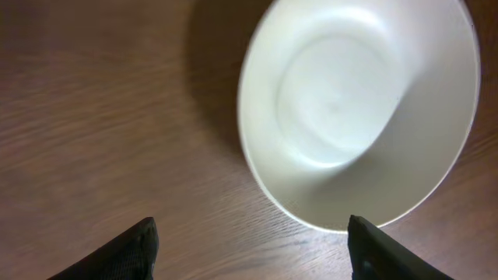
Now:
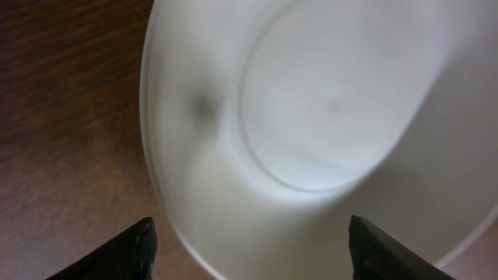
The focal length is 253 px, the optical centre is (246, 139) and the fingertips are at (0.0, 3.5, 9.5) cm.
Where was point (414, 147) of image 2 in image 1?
[390, 138]
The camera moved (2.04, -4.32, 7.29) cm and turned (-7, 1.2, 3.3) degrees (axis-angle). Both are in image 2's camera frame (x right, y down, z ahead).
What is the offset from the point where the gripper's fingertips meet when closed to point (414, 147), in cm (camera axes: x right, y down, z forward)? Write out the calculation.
Same point in image 1: (390, 138)
Lens distortion: small
Without the rotation = (390, 138) rotated by (7, -1.2, -3.3) degrees = (383, 99)
Shift in y = 99 - 147 = -48 px
Pixels from centre = 99 - 139 = -40 px
Depth = (focal length * move down - pixels from centre * move ahead) / shift = (253 * (-4.32) - (-40) * 7.29) / (-48) = (-1092.96 - (-291.6)) / (-48) = -801.36 / (-48) = 16.7 cm
Right of the camera = (x - centre x) * depth / focal length = (414 - 246) * 16.7 / 253 = 11.1 cm
Down from the camera = (y - centre y) * depth / focal length = (147 - 139) * 16.7 / 253 = 0.5 cm
Offset = (right, down, depth) - fingertips = (11.1, 0.5, 16.7) - (0.0, 3.5, 9.5) = (11.1, -3.0, 7.2) cm
Between the fingers? no
